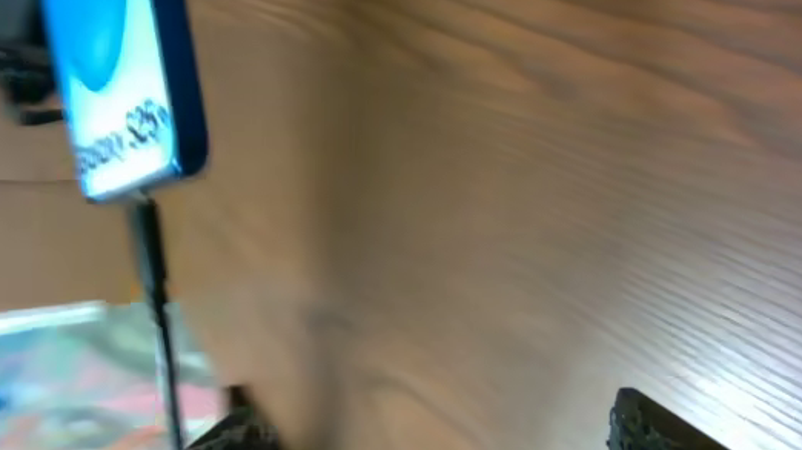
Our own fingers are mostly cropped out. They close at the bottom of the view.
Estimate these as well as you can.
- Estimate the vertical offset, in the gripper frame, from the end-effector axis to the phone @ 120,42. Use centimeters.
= up: 6.9
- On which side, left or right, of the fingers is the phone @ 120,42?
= left
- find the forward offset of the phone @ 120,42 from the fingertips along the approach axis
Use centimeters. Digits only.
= 5.3
